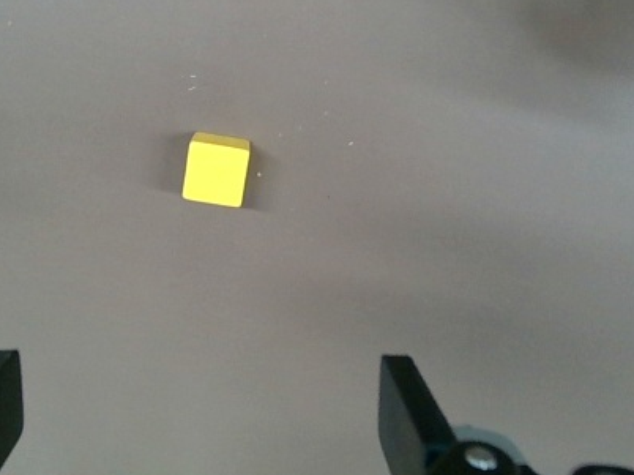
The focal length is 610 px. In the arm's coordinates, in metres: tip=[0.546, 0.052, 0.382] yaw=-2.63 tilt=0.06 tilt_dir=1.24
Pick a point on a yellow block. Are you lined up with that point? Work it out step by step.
Yellow block: pixel (216, 157)
Going straight down, the gripper lands at: (248, 156)
Offset right in the picture ≈ -0.026 m
Offset up in the picture ≈ -0.001 m
Picture right, in the arm's axes = (cos(yaw), sin(yaw)) = (cos(-2.63), sin(-2.63)) = (-0.872, -0.490)
Picture up, in the arm's axes = (-sin(yaw), cos(yaw)) = (0.490, -0.872)
Move = offset right × picture right + offset up × picture up = -0.026 × (-0.872, -0.490) + (-0.001) × (0.490, -0.872) = (0.022, 0.014) m
New position = tip + move = (0.546, 0.052) + (0.022, 0.014) = (0.568, 0.066) m
Length of the move = √(0.022² + 0.014²) = 0.026 m
Lined up (within 0.02 m)? 0.026 ≥ 0.02, so no
